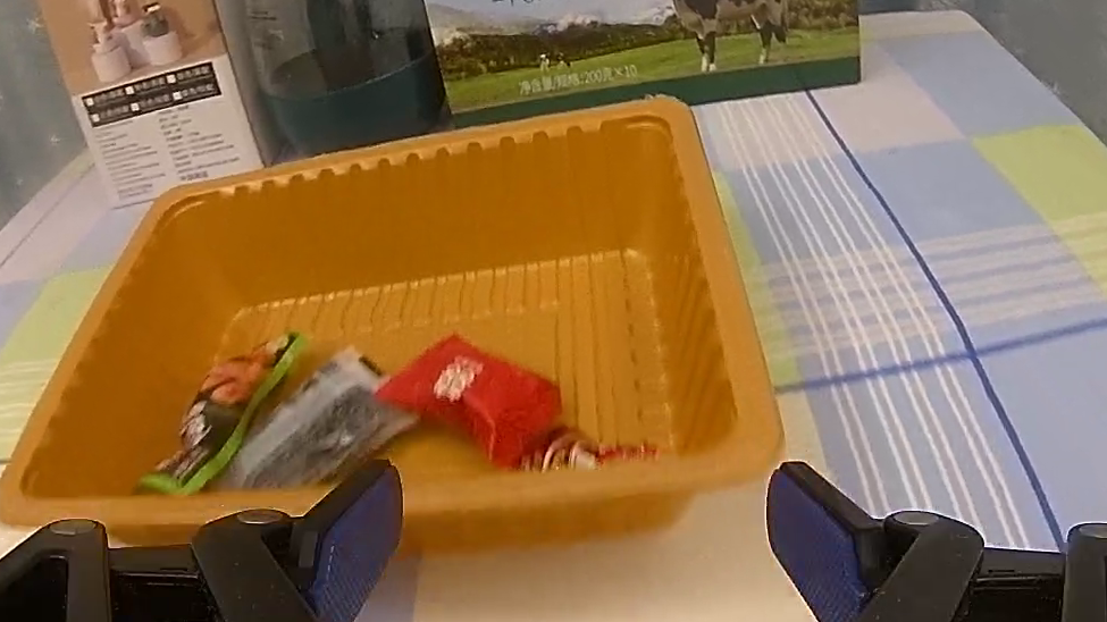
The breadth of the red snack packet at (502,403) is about 2.9 centimetres.
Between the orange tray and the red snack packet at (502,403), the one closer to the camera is the red snack packet.
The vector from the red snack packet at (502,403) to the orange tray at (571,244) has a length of 11.5 centimetres.
